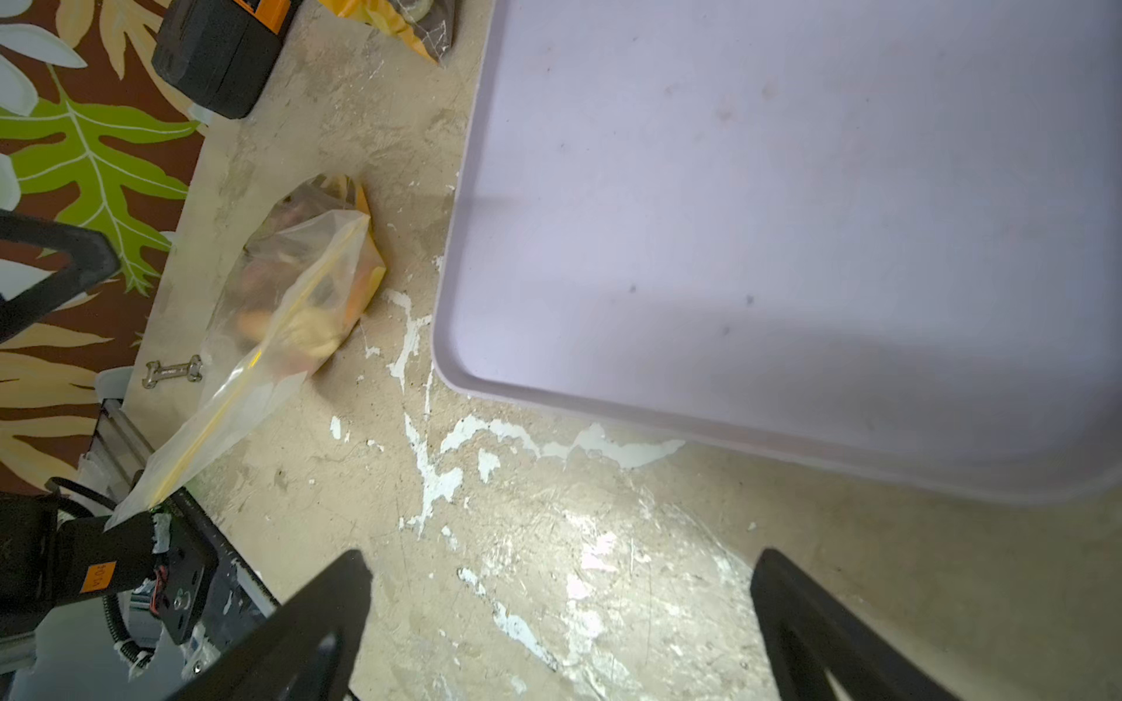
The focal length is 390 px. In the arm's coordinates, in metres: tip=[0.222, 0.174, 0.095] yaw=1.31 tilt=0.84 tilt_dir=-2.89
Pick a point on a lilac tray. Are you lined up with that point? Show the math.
Lilac tray: pixel (785, 239)
Where the gripper would land if lowered vertically: (659, 521)
Error right in the image ≈ 0.059 m
Error up in the image ≈ 0.105 m
Image right, in the arm's axes = (cos(yaw), sin(yaw)) = (cos(1.31), sin(1.31)) = (0.258, 0.966)
Image up, in the arm's axes = (-sin(yaw), cos(yaw)) = (-0.966, 0.258)
Move = error right * image right + error up * image up = 0.059 * (0.258, 0.966) + 0.105 * (-0.966, 0.258) = (-0.086, 0.084) m
New position = tip + move = (0.222, 0.174) + (-0.086, 0.084) = (0.136, 0.258) m
Distance to move = sqrt((-0.086)^2 + 0.084^2) = 0.120 m
Lined up (within 0.02 m)? 0.120 >= 0.02, so no
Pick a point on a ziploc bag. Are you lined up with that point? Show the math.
Ziploc bag: pixel (310, 246)
Where the gripper would land if lowered vertically: (659, 521)
Error right in the image ≈ -0.212 m
Error up in the image ≈ 0.150 m
Image right, in the arm's axes = (cos(yaw), sin(yaw)) = (cos(1.31), sin(1.31)) = (0.258, 0.966)
Image up, in the arm's axes = (-sin(yaw), cos(yaw)) = (-0.966, 0.258)
Move = error right * image right + error up * image up = -0.212 * (0.258, 0.966) + 0.150 * (-0.966, 0.258) = (-0.200, -0.166) m
New position = tip + move = (0.222, 0.174) + (-0.200, -0.166) = (0.022, 0.008) m
Distance to move = sqrt((-0.200)^2 + (-0.166)^2) = 0.260 m
Lined up (within 0.02 m)? 0.260 >= 0.02, so no
